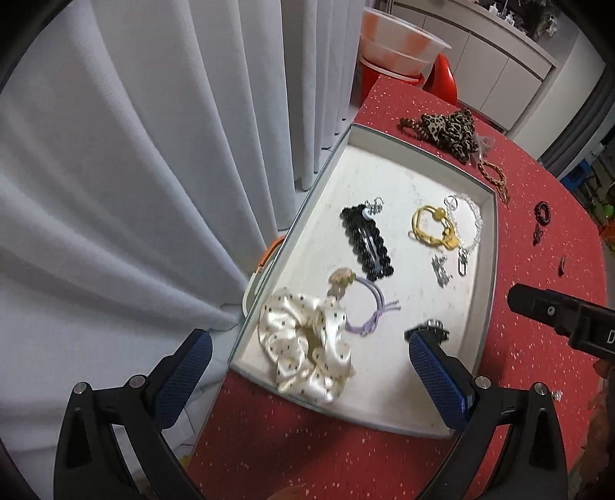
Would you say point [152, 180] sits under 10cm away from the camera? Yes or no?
No.
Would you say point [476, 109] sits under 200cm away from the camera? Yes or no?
Yes.
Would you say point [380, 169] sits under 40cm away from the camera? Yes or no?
Yes.
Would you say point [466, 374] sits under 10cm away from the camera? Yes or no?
Yes.
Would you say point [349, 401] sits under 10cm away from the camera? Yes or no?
No.
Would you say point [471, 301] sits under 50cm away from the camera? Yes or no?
Yes.
